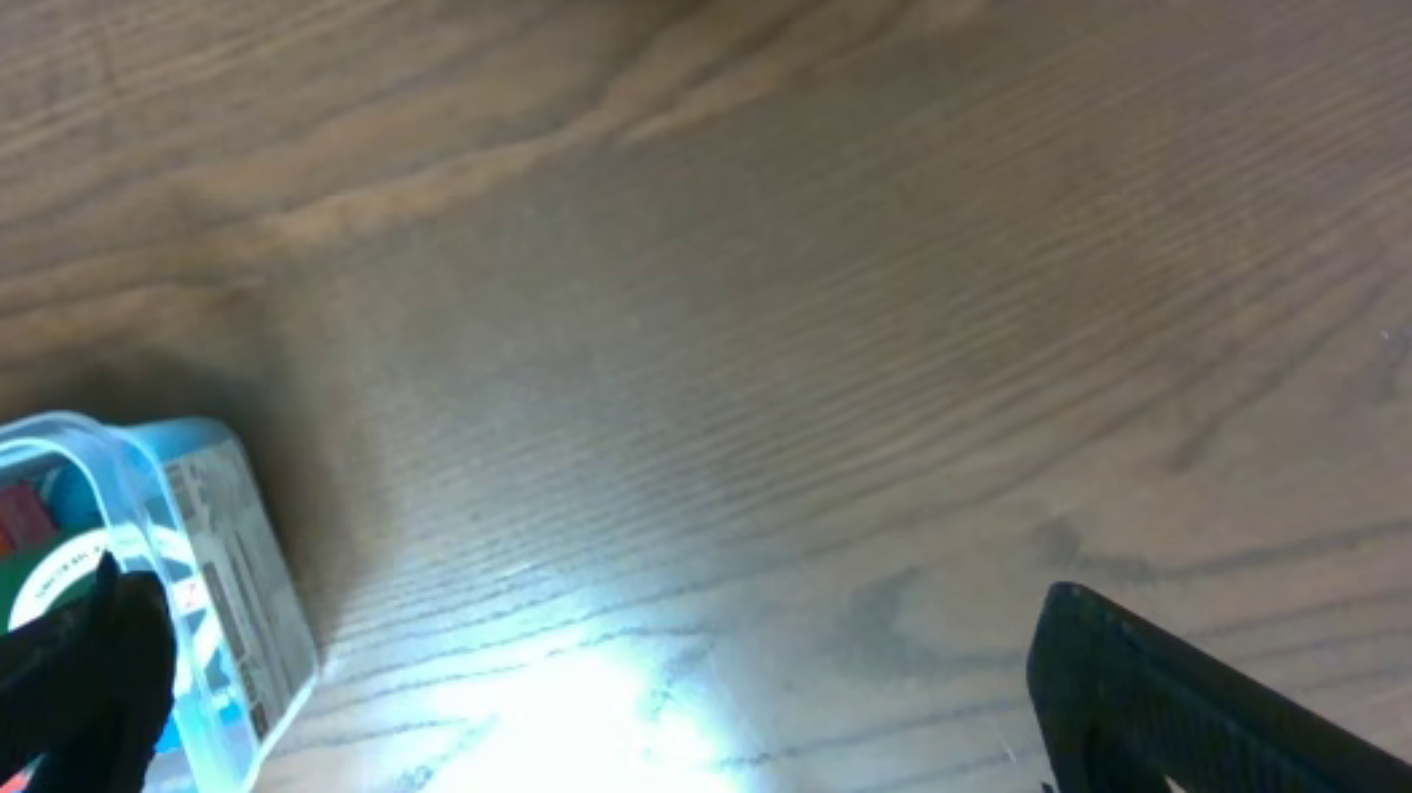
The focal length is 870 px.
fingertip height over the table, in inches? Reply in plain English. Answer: The tool tip's height over the table is 8.7 inches.
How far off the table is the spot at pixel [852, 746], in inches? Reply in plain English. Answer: The spot at pixel [852, 746] is 0.0 inches above the table.
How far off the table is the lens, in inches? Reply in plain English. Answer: The lens's height over the table is 12.4 inches.
